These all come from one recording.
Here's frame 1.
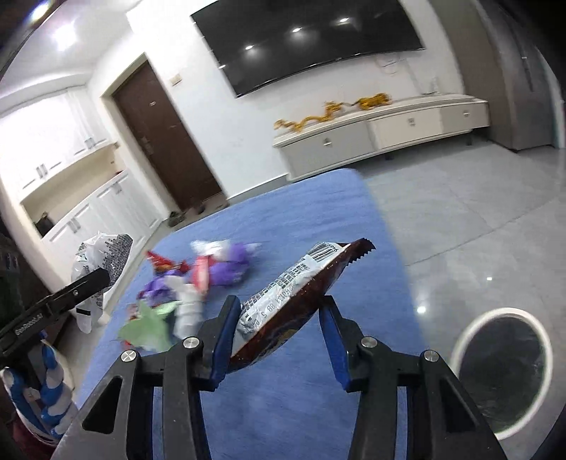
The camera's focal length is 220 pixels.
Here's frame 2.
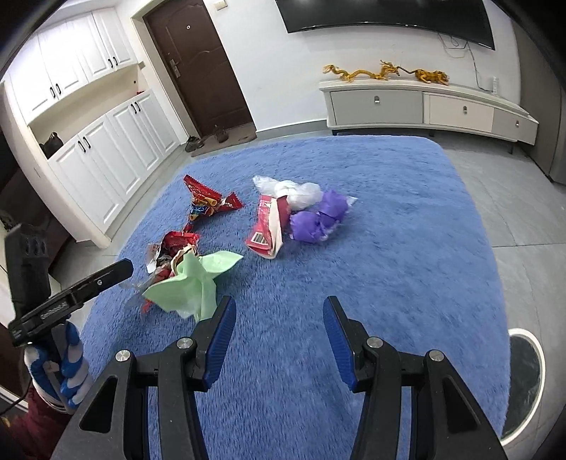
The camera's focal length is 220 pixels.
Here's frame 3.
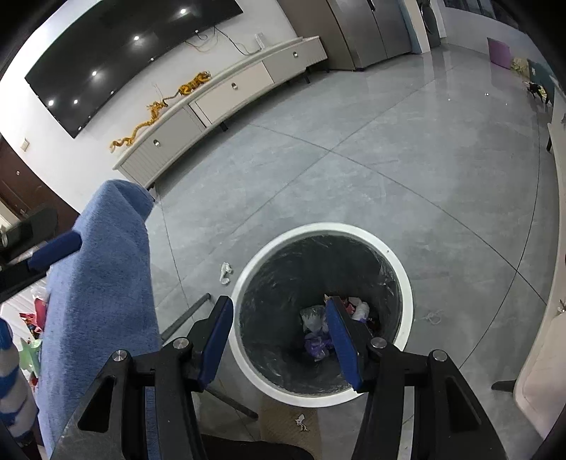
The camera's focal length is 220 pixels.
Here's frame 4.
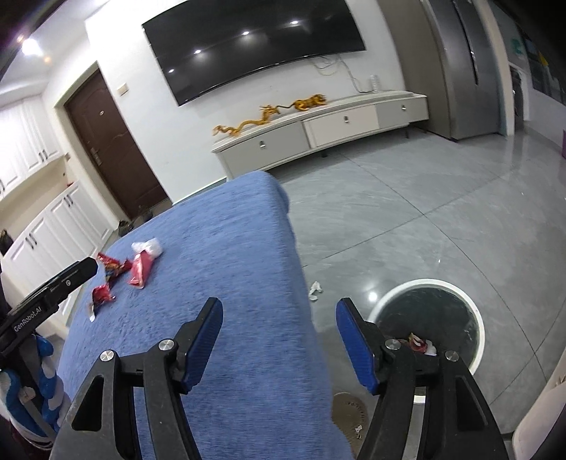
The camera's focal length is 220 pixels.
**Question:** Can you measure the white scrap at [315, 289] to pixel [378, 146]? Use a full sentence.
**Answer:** The segment joining the white scrap at [315, 289] and pixel [378, 146] has a length of 1382 mm.

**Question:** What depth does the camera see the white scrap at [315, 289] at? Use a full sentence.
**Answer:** The camera is separated from the white scrap at [315, 289] by 766 mm.

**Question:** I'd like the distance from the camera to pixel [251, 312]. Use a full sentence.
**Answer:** The picture puts pixel [251, 312] at a depth of 219 mm.

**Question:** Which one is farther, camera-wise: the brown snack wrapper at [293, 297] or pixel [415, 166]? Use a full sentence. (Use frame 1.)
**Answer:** Between the brown snack wrapper at [293, 297] and pixel [415, 166], the one lying at greater depth is pixel [415, 166].

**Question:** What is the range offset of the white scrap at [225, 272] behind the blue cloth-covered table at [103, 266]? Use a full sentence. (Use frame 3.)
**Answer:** The white scrap at [225, 272] is farther from the camera than the blue cloth-covered table at [103, 266] by 485 mm.

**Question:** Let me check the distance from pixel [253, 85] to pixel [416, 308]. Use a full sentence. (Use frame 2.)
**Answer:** In the real scene, pixel [253, 85] and pixel [416, 308] are separated by 1705 mm, point to point.

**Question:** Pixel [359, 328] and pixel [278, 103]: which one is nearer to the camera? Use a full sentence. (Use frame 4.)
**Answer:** Looking at pixel [359, 328] and pixel [278, 103], what sits nearer the lens is pixel [359, 328].

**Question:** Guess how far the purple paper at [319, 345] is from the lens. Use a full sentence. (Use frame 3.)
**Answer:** The purple paper at [319, 345] is at a depth of 388 mm.

